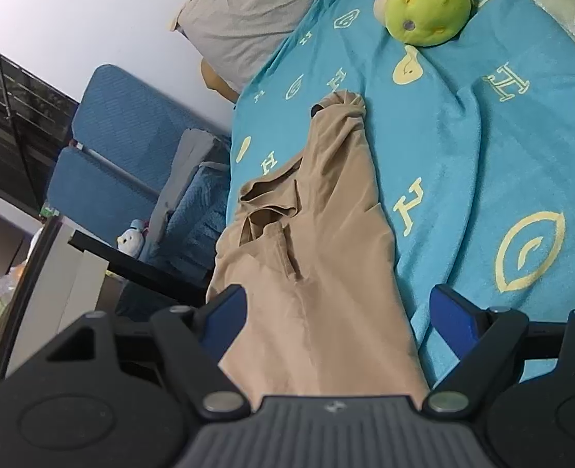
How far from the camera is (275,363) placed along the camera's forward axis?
41.3 centimetres

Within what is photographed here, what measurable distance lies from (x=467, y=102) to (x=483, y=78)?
1.80 inches

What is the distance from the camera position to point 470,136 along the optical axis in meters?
0.315

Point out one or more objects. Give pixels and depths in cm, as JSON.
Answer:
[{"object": "green plush toy", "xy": [427, 3], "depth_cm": 40.2}, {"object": "tan shirt", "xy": [321, 272], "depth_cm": 40.2}]

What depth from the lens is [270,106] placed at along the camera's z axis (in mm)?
877

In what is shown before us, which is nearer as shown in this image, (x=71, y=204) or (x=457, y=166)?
(x=457, y=166)

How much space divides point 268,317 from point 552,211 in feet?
1.093

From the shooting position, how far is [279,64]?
3.186ft

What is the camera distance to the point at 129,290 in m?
1.351

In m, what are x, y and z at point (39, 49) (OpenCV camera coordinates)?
(-0.986, -0.665, 1.139)

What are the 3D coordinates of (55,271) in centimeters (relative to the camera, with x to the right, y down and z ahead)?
(-55.4, 9.9, 79.7)

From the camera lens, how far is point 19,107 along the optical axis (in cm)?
135.5

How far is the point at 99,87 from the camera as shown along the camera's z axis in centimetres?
125.6

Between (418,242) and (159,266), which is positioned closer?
(418,242)

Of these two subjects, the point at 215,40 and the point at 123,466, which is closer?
the point at 123,466

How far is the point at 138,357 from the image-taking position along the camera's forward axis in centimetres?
8.6

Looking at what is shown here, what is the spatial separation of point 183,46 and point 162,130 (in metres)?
0.329

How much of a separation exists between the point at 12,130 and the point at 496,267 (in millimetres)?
1947
